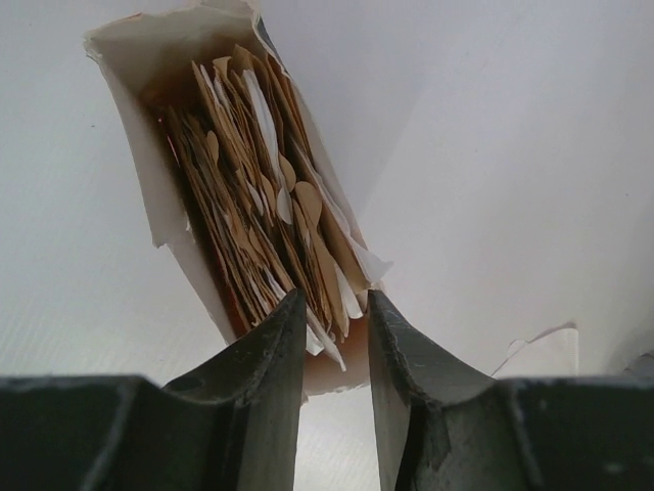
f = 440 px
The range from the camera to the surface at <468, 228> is 30.2 cm.
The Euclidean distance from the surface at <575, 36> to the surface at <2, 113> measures 36.2 cm.
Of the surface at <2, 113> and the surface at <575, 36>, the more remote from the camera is the surface at <575, 36>.
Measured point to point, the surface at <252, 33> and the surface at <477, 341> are 25.5 cm apart.
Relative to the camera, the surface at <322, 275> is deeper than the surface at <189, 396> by 9.7 cm.
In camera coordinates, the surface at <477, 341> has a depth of 31.4 cm.
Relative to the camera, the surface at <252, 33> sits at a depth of 15.2 cm.
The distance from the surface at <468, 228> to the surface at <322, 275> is 17.1 cm.
